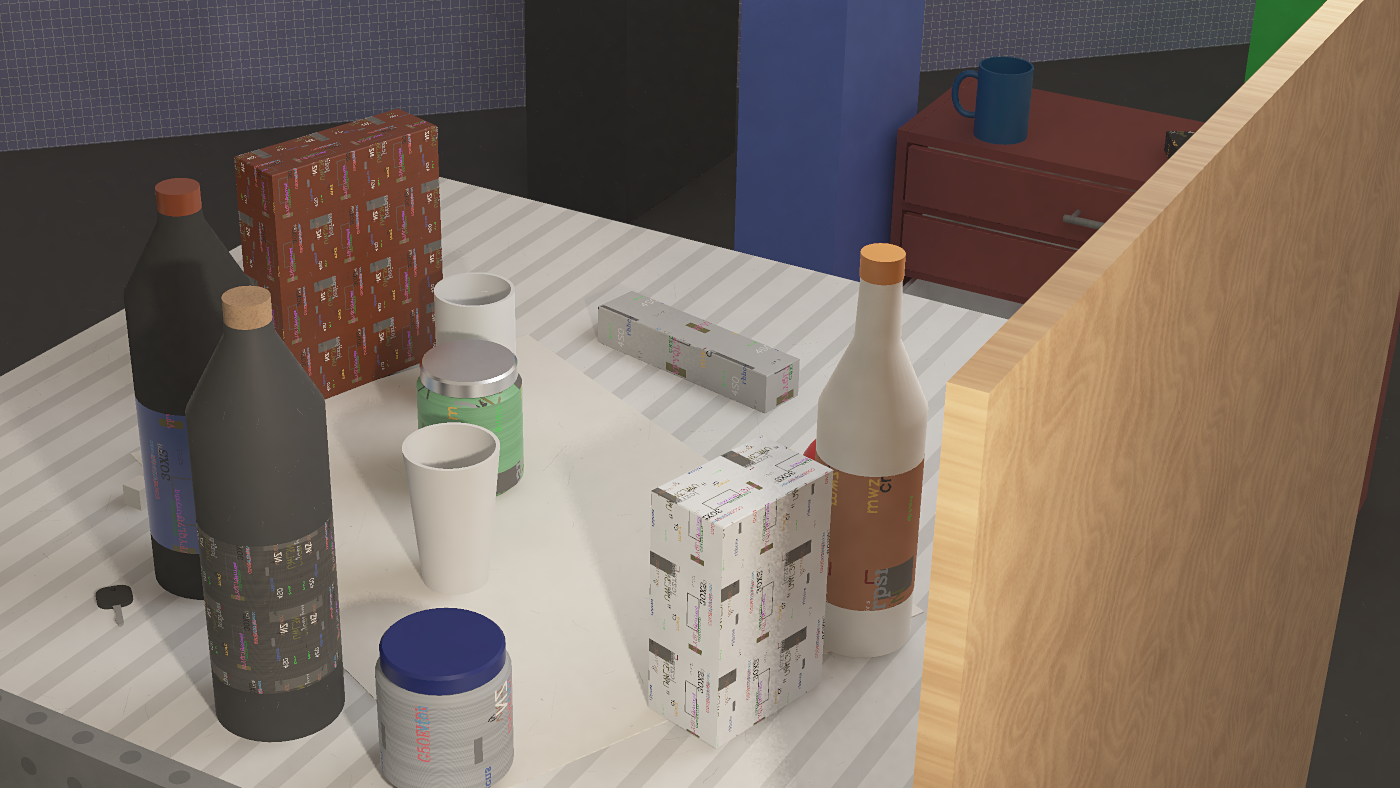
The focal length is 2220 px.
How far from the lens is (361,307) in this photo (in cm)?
189.8

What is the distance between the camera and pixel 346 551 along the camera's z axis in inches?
66.79

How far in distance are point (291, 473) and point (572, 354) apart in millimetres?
618

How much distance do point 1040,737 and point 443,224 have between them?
3.907 ft

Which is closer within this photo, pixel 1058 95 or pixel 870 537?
pixel 870 537

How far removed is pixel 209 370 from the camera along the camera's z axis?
1391mm

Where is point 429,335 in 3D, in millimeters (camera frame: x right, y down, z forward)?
(-240, -52, 1966)

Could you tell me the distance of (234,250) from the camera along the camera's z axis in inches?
85.58

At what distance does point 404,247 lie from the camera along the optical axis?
190.8cm

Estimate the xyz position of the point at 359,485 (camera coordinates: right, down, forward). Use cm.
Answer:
(-27.4, 7.4, 178.3)

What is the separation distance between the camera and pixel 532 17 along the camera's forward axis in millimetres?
4155

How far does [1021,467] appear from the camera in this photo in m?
1.034

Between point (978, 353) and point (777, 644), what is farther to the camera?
point (777, 644)

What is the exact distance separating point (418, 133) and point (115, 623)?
50.4 centimetres

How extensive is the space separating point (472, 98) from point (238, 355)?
11.285 feet

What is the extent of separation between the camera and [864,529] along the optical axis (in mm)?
1536

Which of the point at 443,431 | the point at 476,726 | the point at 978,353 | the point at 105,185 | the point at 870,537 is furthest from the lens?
the point at 105,185
